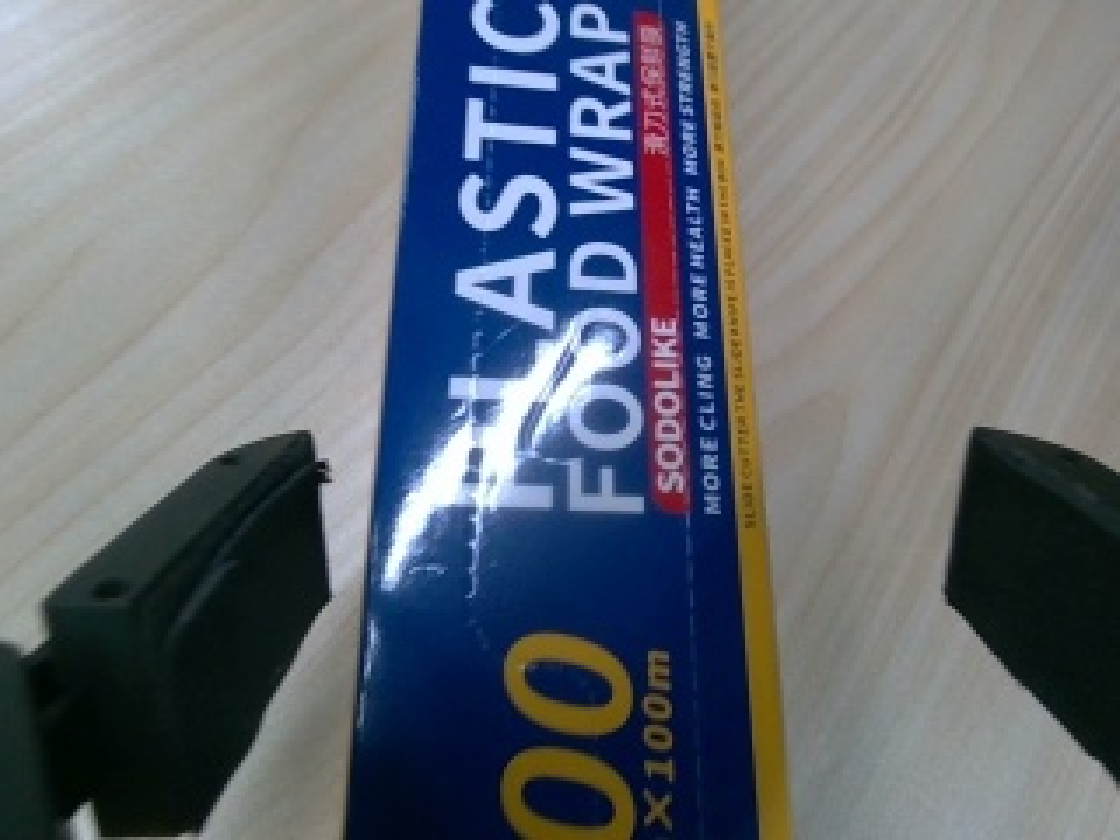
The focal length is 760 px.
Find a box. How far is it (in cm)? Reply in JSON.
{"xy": [572, 687], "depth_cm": 11.9}
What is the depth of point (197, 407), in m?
0.144
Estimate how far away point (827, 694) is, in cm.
14.9
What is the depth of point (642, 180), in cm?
16.0
